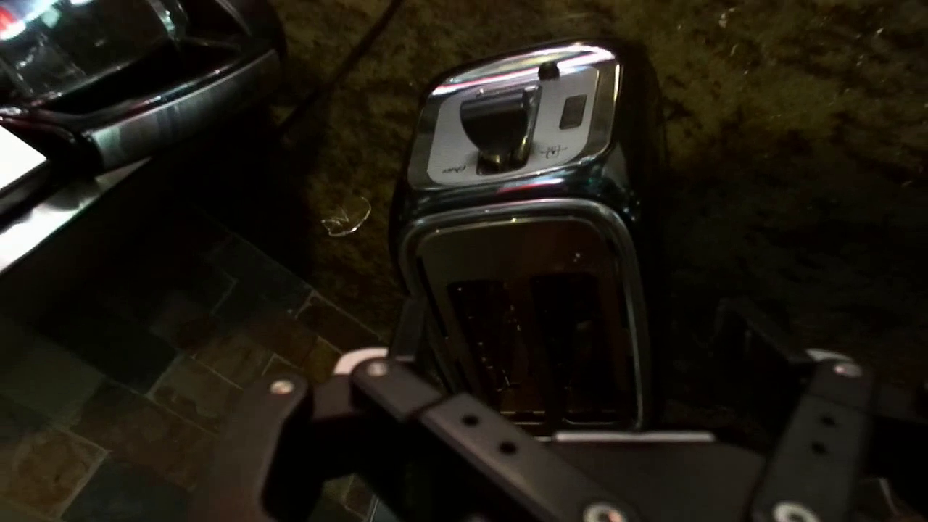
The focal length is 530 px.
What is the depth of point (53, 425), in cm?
38.4
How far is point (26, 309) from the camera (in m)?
0.396
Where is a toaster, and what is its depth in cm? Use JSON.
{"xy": [526, 209], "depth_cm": 26.6}
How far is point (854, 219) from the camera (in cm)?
43.1
